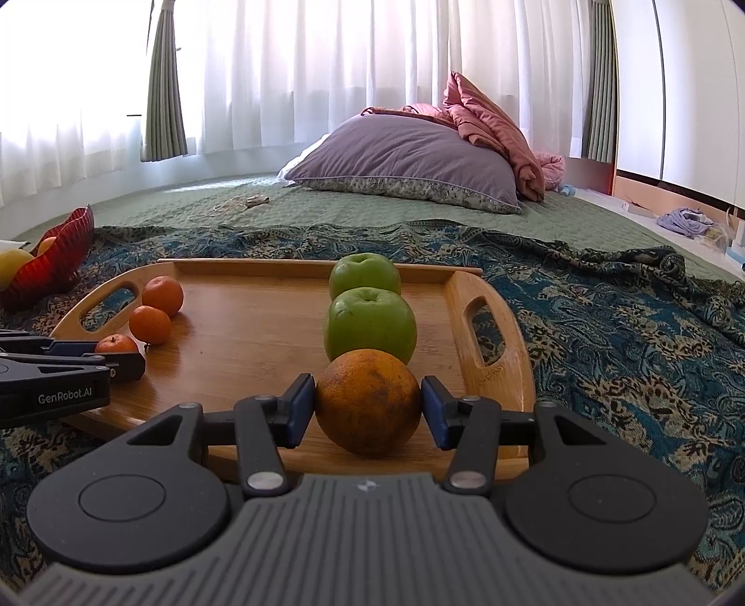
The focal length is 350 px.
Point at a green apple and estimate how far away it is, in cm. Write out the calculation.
Position in the image: (366, 318)
Endpoints: (326, 322), (415, 326)
Apparent size = √((415 - 326)² + (326 - 322)²) = 89 px
Real size ≈ 5.2 cm
Distance from the camera = focal length · real size / apparent size = 350 · 5.2 / 89 = 20.4 cm
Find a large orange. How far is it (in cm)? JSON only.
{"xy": [368, 402], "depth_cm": 11.8}
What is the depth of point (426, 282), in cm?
35.0
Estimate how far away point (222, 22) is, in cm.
121.1
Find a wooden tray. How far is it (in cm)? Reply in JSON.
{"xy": [249, 322], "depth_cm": 27.7}
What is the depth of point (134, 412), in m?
0.175
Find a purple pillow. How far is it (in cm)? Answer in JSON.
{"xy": [378, 154], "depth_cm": 89.4}
